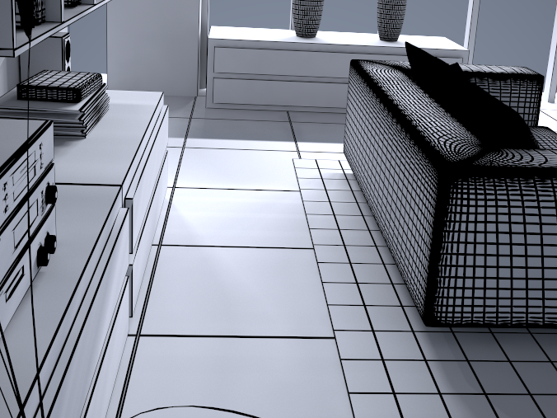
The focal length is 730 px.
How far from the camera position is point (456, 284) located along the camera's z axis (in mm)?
2058

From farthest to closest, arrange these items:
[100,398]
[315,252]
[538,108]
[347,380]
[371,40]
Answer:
[371,40], [538,108], [315,252], [347,380], [100,398]

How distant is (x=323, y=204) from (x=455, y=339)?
1086 mm

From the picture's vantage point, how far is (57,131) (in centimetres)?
229

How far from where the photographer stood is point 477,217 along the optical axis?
6.51 feet

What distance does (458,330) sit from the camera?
2.23 meters

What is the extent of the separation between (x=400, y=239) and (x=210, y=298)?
636 mm

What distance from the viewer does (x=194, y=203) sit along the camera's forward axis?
10.1ft

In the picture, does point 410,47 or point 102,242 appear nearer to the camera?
point 102,242

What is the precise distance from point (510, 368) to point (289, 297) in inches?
27.4

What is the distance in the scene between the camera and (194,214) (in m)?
2.96

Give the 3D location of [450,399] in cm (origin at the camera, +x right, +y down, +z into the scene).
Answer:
(44, 48, 192)

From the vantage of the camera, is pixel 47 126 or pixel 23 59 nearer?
pixel 47 126

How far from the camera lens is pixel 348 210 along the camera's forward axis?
121 inches

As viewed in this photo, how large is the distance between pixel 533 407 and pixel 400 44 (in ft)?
10.3

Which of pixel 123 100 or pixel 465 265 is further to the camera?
pixel 123 100

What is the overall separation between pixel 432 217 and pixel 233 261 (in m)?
0.83

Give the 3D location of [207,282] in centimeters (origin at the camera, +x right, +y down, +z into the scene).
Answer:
(-23, 24, 244)

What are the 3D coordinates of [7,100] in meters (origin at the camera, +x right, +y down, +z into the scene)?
(-0.86, -0.35, 2.30)

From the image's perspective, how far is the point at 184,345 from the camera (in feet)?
6.84

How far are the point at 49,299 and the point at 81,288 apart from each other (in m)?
0.10

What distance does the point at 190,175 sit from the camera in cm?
340

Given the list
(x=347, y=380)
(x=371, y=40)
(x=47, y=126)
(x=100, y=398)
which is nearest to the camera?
(x=47, y=126)
